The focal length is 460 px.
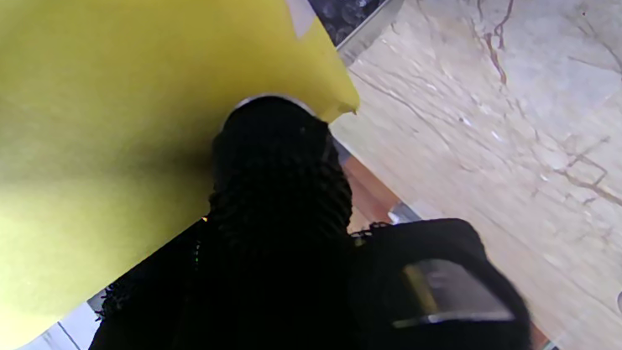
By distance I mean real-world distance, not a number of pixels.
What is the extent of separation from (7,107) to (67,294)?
0.186 feet

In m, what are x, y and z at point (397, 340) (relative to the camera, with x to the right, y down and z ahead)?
(0.010, 0.020, 0.060)

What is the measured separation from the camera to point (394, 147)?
1.323ft

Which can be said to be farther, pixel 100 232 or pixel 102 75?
pixel 100 232

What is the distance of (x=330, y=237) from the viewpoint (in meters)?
0.074

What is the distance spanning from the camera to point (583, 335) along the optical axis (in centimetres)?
42.1

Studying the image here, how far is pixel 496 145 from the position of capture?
268 mm

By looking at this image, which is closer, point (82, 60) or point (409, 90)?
point (82, 60)

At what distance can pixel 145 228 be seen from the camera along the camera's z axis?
4.09 inches

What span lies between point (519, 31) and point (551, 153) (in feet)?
0.247

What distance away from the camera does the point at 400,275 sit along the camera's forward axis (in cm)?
6.4

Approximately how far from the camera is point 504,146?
0.866ft

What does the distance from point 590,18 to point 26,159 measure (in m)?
0.165

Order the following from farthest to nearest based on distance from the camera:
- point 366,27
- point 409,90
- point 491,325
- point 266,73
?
1. point 409,90
2. point 366,27
3. point 266,73
4. point 491,325

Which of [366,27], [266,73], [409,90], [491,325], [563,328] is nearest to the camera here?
[491,325]

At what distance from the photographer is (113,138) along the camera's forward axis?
8.6 centimetres

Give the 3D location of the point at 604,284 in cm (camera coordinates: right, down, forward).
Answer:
(17.1, 6.5, 31.0)

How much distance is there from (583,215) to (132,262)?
0.234 metres

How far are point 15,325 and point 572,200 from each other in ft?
0.835

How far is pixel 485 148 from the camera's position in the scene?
0.282m

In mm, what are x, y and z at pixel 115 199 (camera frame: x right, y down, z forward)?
(-43, 5, 96)
